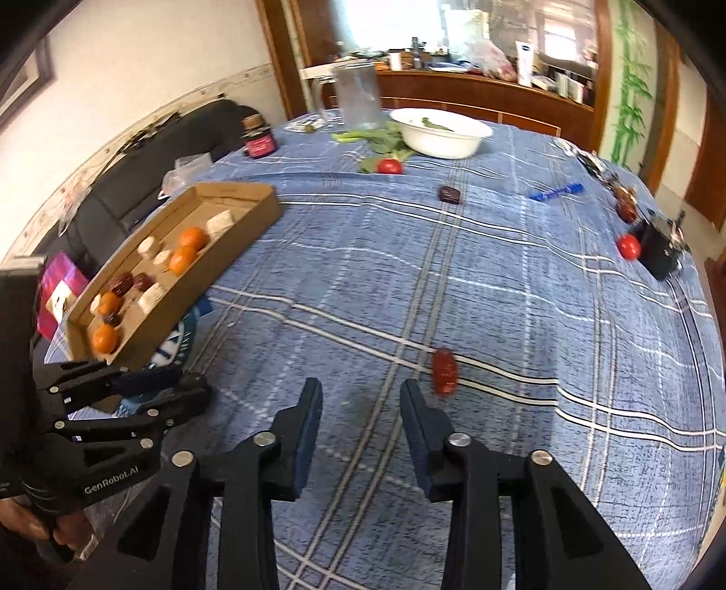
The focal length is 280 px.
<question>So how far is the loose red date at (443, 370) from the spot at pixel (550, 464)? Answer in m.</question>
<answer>Straight line: 0.101 metres.</answer>
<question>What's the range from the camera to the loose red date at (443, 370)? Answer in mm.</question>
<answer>It's about 158 millimetres away.</answer>
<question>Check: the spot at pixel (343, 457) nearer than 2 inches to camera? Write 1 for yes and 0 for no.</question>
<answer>0</answer>
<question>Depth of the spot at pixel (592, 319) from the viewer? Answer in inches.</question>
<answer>6.6 inches from the camera.</answer>
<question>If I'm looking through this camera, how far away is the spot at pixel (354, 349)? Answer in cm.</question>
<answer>Depth: 19.1 centimetres.</answer>
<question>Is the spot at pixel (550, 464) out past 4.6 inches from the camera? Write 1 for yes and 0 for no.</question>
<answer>0</answer>
